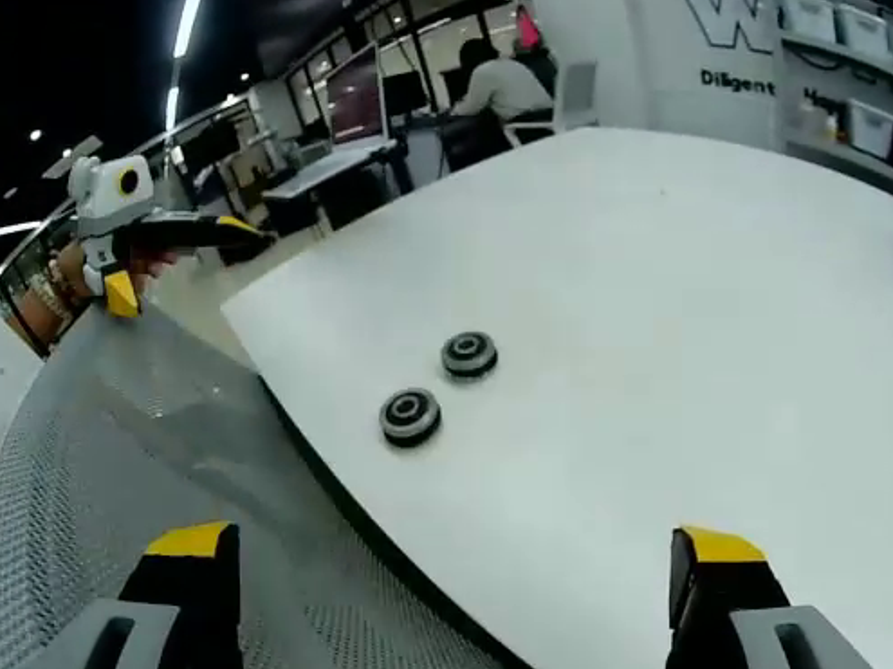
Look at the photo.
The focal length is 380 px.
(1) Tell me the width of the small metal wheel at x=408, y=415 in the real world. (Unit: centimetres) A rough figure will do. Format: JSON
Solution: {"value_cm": 4}
